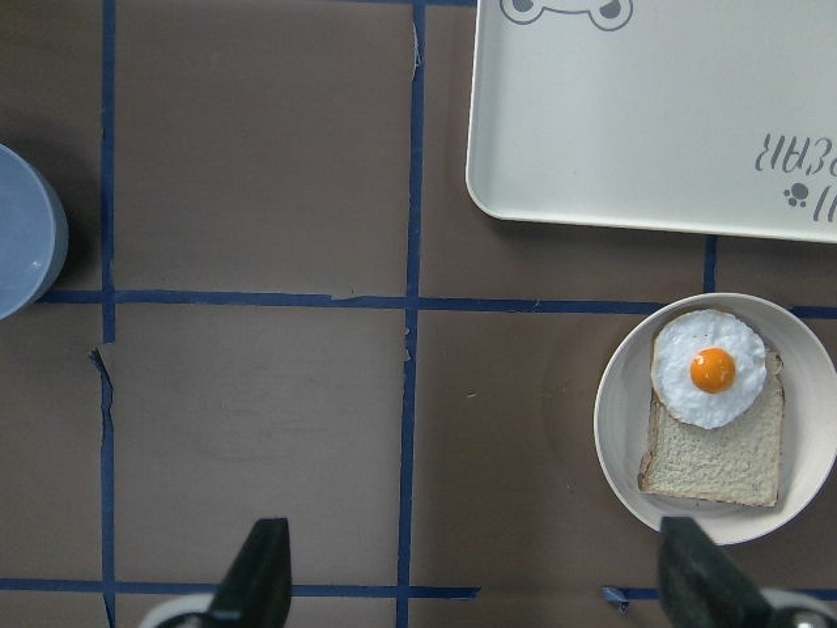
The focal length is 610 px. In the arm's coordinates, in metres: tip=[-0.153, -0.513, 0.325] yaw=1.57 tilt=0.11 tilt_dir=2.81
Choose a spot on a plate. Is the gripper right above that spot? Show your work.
Plate: at (808, 378)
Where the gripper would land: (427, 382)
Gap right in the image ≈ 0.300 m
Gap up in the image ≈ -0.001 m
Image right, in the arm's axes = (cos(yaw), sin(yaw)) = (cos(1.57), sin(1.57)) = (0.001, 1.000)
Image up, in the arm's axes = (-sin(yaw), cos(yaw)) = (-1.000, 0.001)
Move = gap right × image right + gap up × image up = 0.300 × (0.001, 1.000) + (-0.001) × (-1.000, 0.001) = (0.001, 0.300) m
Goal = tip + move = (-0.153, -0.513) + (0.001, 0.300) = (-0.152, -0.213) m
Length of the move = √(0.001² + 0.300²) = 0.300 m
Lined up (within 0.02 m)? 0.300 ≥ 0.02, so no
